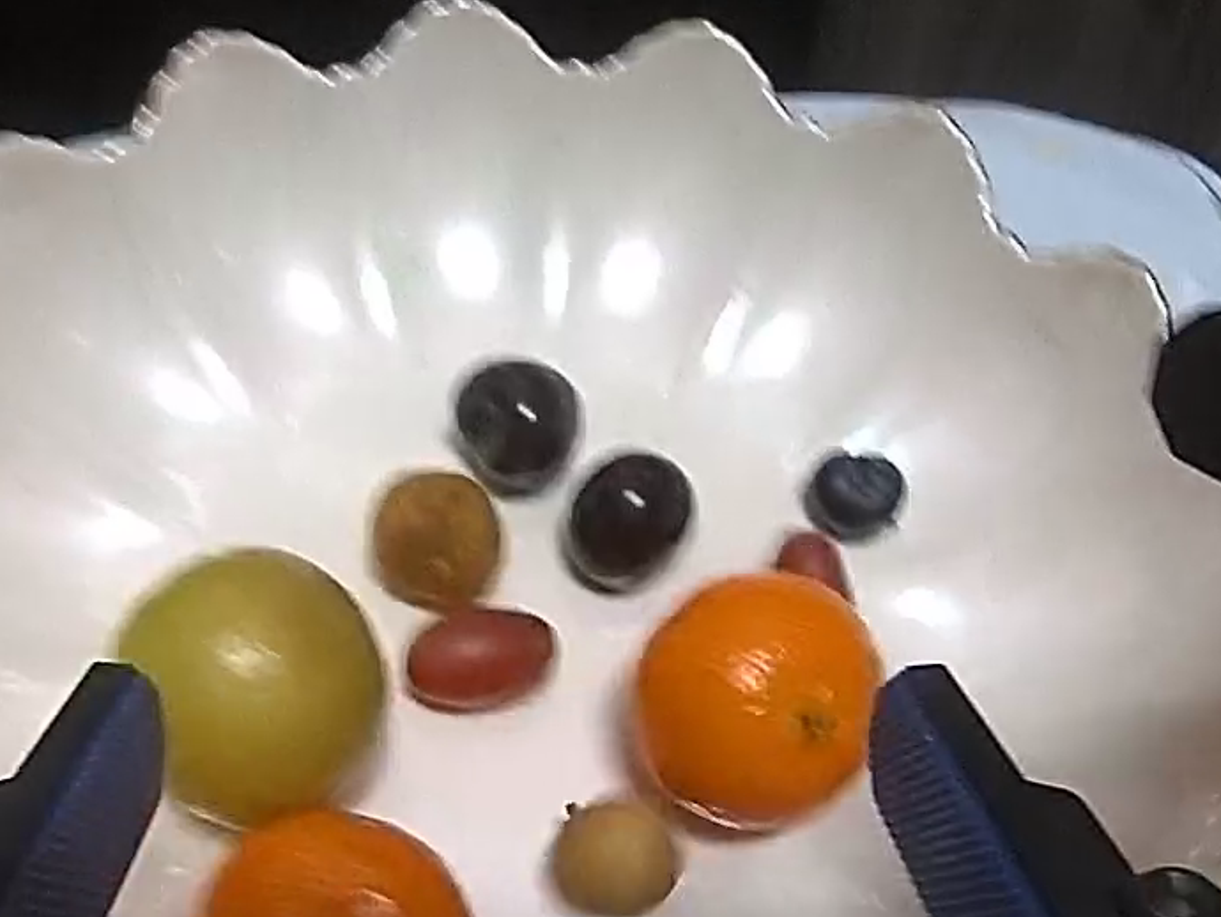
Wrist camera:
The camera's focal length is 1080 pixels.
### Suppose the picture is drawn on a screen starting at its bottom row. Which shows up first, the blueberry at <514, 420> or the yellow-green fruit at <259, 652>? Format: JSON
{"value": "the yellow-green fruit"}

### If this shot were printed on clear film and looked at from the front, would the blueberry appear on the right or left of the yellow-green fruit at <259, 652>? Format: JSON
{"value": "right"}

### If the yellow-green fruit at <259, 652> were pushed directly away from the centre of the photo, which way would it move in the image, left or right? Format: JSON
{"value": "left"}

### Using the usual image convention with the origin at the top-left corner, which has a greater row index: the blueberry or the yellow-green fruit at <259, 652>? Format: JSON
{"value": "the yellow-green fruit"}

